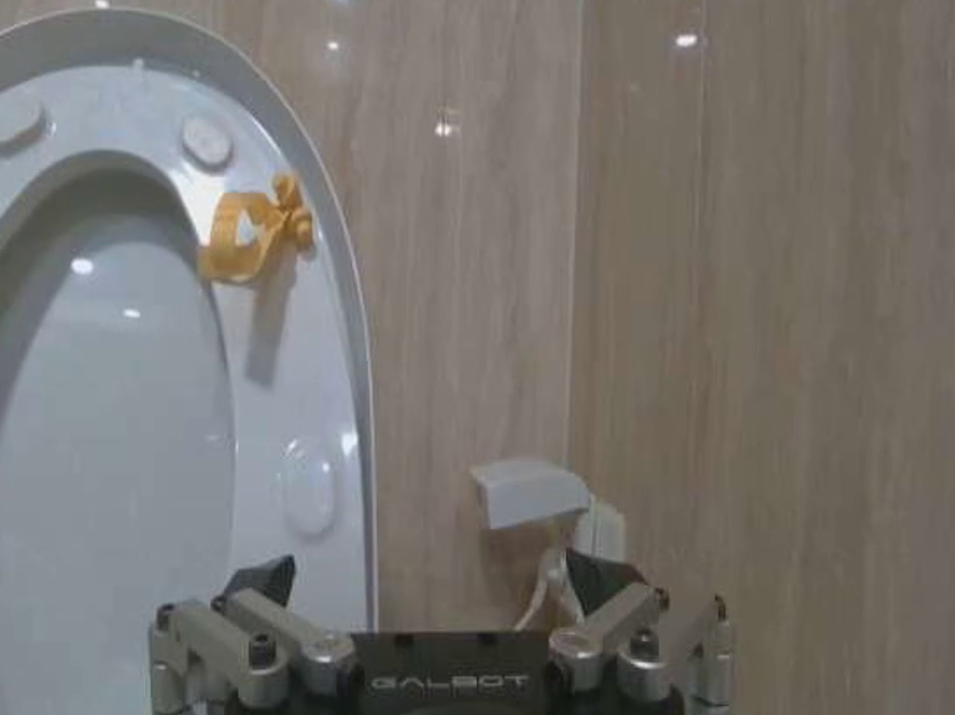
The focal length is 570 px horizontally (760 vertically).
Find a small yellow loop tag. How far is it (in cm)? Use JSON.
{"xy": [284, 221], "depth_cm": 36.2}
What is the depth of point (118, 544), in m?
0.389
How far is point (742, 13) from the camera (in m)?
0.518
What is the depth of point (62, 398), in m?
0.393
